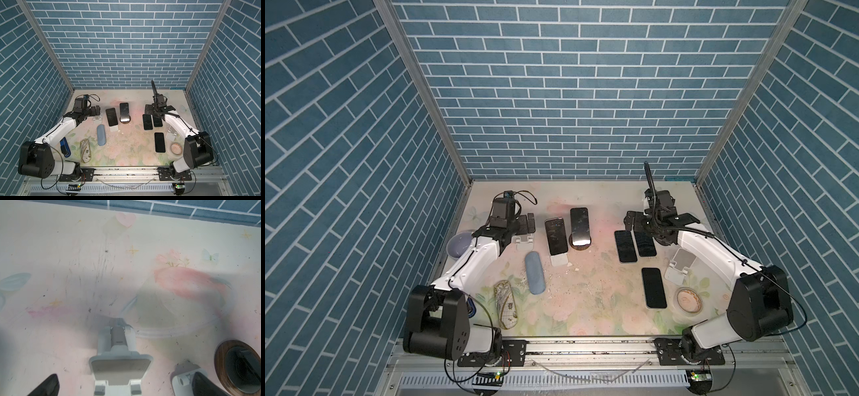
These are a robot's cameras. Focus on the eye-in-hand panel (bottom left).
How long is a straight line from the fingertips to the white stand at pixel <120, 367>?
About 54 mm.
